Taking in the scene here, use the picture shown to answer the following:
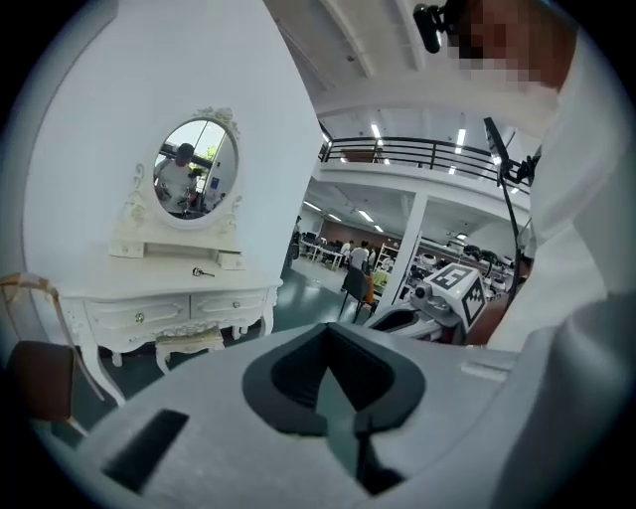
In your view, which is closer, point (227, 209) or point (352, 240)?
point (227, 209)

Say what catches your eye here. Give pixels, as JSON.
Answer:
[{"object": "cream carved wooden vanity table", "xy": [174, 309]}, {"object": "brown-seated chair", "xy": [35, 379]}, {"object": "oval mirror", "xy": [197, 168]}]

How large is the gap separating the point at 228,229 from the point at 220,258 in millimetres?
227

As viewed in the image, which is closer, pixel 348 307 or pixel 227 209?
pixel 227 209

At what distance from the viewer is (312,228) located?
5.414 metres

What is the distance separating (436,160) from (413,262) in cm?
228.6

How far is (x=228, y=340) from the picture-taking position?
111.8cm

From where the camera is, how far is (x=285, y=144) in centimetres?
101.8

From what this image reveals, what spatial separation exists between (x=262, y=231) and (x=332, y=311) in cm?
198.1

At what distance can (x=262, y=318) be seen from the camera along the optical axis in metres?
0.872

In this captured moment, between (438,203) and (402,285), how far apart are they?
1786 mm

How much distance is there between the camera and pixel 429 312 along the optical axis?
0.592 ft

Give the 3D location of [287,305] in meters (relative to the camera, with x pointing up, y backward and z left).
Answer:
(-0.822, -2.276, 0.528)

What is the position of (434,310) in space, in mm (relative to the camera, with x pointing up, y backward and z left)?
(-81, -176, -162)

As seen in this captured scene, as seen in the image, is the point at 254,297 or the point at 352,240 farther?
the point at 352,240

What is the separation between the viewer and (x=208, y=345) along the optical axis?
2.118 ft

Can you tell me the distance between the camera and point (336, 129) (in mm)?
3489

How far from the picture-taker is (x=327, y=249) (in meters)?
5.636
